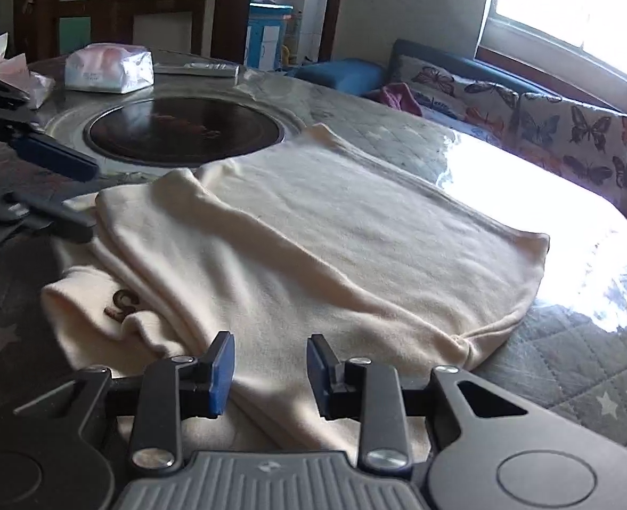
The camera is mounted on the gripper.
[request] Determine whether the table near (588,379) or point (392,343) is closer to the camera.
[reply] point (392,343)
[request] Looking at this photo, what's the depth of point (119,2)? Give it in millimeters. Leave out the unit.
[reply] 1670
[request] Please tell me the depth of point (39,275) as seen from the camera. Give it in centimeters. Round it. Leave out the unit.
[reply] 20
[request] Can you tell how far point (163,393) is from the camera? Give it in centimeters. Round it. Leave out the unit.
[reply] 8
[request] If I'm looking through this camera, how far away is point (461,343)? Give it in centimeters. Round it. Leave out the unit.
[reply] 19
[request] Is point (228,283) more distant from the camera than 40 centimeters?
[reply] No.
